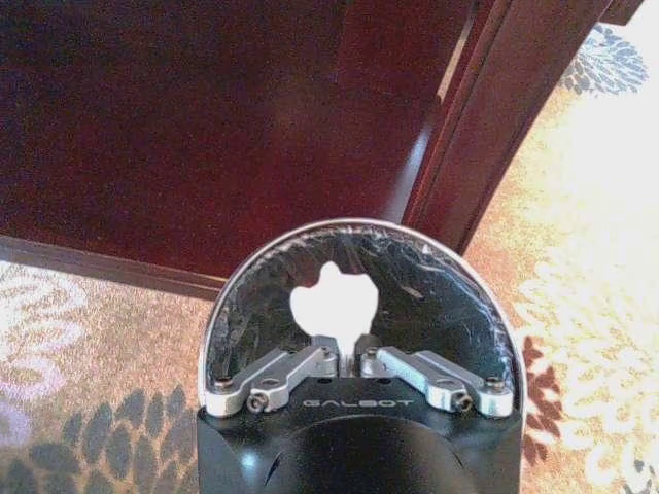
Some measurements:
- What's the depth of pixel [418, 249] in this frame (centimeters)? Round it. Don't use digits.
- thirty-two centimetres
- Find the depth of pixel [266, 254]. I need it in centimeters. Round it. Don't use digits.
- thirty centimetres
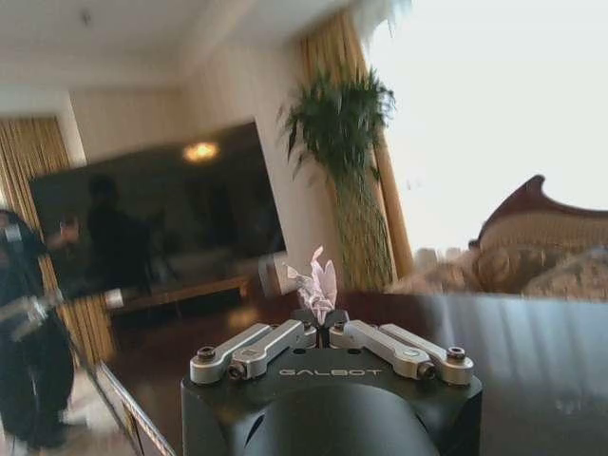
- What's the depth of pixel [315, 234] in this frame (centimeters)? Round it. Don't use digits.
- two hundred ninety-nine centimetres
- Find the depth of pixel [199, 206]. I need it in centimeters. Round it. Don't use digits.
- two hundred forty-nine centimetres
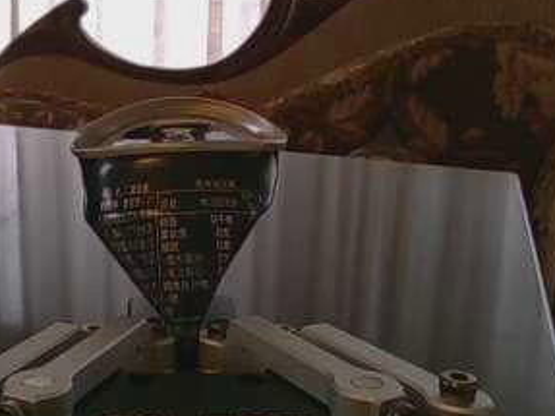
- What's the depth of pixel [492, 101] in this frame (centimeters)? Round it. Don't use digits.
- one hundred fifty-one centimetres
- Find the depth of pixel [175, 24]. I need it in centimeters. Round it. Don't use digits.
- two hundred forty-nine centimetres
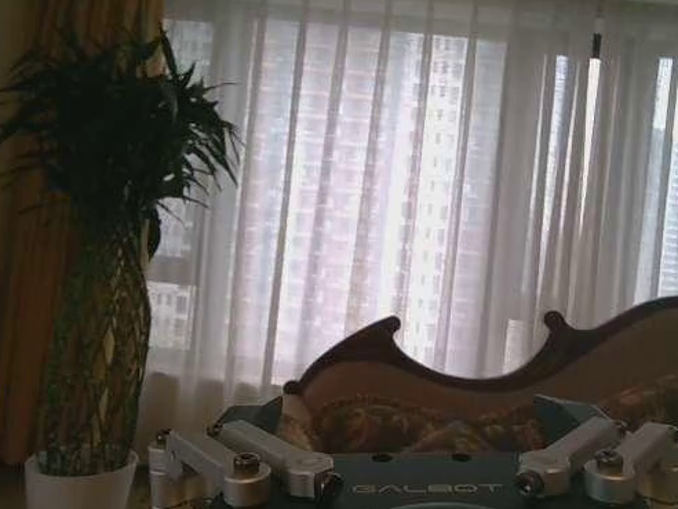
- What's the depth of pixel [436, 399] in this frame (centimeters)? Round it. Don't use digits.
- one hundred seventy-two centimetres
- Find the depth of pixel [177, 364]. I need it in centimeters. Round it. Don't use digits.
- two hundred fifty centimetres
